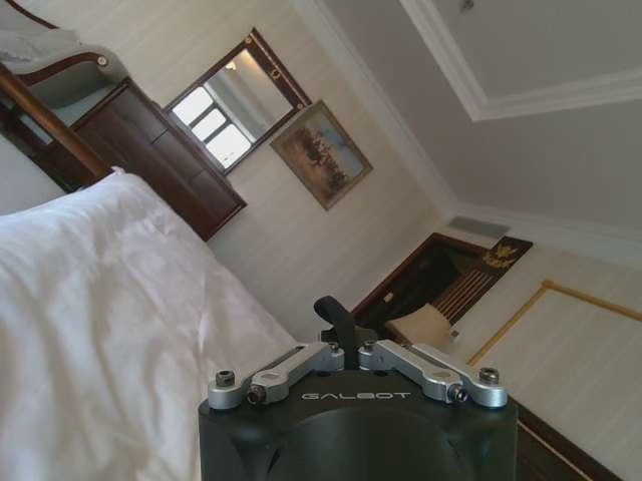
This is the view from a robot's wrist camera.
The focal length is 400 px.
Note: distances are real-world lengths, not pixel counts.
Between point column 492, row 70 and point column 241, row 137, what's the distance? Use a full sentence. A string stretched from point column 492, row 70 to point column 241, row 137 would measure 1.96 m.
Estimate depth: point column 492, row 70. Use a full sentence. The range from the camera to point column 492, row 70 is 2.56 m.
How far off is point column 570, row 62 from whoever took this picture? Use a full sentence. The z-distance from the camera to point column 570, row 62 is 2.08 m.
